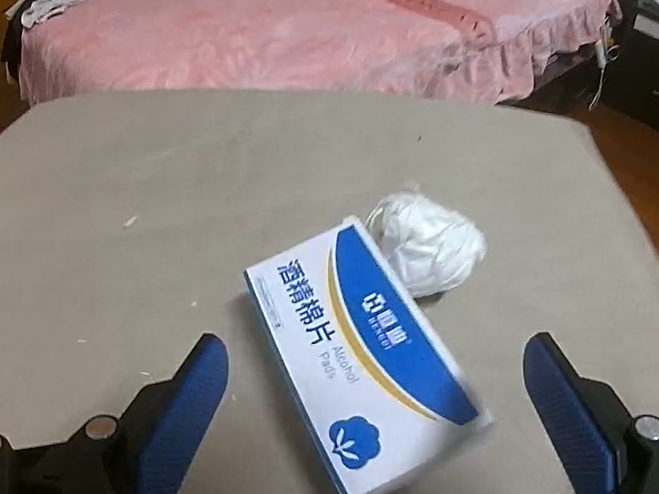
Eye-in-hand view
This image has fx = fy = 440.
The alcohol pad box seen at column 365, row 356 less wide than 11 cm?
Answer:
Yes
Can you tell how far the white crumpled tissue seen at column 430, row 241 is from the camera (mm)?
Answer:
190 mm
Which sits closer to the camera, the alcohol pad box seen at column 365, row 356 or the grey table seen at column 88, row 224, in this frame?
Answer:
The alcohol pad box
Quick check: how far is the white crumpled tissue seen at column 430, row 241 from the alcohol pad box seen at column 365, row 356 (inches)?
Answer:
2.5 in
